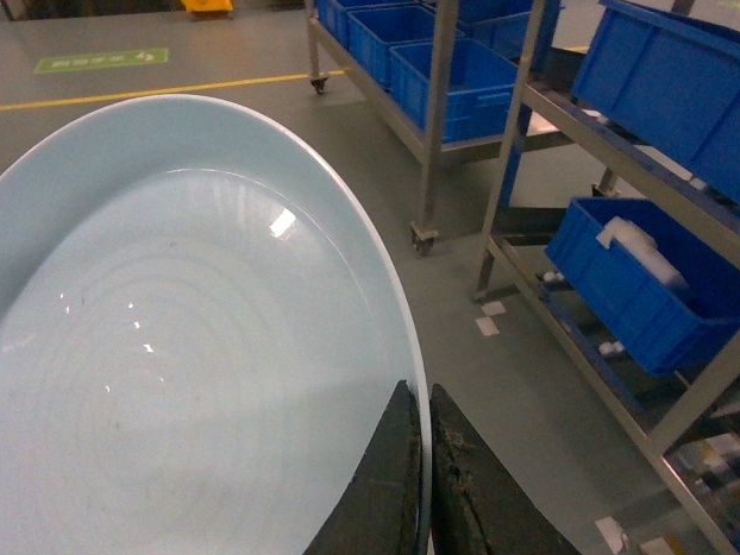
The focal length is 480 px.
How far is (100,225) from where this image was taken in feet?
0.489

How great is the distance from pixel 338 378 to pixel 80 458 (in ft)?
0.258

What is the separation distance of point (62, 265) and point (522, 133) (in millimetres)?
1107

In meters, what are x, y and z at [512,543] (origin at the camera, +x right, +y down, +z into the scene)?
(0.018, 0.035, 0.060)

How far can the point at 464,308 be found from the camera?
1473 mm

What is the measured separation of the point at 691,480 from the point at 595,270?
18.10 inches

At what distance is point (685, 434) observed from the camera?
0.810 meters

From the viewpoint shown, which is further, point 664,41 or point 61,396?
point 664,41

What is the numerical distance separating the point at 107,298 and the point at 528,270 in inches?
45.89

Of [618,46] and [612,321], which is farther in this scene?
[612,321]

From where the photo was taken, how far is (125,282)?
0.470 ft

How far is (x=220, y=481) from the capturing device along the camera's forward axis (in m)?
0.117

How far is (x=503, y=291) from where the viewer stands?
1.525 m

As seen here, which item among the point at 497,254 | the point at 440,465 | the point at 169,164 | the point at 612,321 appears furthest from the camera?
the point at 497,254

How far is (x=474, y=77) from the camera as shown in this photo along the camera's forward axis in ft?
5.556

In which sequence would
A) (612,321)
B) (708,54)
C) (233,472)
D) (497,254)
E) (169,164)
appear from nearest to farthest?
(233,472)
(169,164)
(708,54)
(612,321)
(497,254)

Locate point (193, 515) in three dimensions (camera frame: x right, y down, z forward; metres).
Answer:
(-0.044, 0.059, 0.116)

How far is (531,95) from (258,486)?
3.472ft

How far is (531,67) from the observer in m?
1.002

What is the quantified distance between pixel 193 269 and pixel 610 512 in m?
1.174

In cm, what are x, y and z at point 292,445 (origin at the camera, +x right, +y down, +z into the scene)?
(-1.9, 4.0, 11.3)

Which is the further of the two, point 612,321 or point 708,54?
point 612,321

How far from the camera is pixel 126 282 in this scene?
0.470 ft
